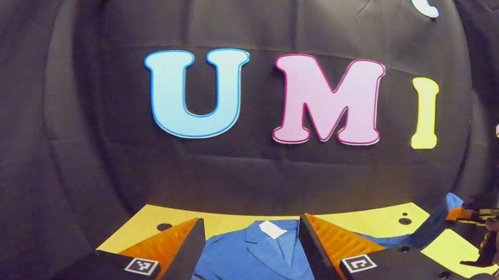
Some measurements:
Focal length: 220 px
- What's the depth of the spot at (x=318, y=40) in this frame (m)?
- 0.572m.
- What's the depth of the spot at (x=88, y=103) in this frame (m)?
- 0.621m.
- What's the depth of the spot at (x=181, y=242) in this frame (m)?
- 0.108m.
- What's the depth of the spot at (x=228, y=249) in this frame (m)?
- 0.538m.
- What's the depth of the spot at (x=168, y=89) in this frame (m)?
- 0.614m.
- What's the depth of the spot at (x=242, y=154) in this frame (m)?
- 0.675m.
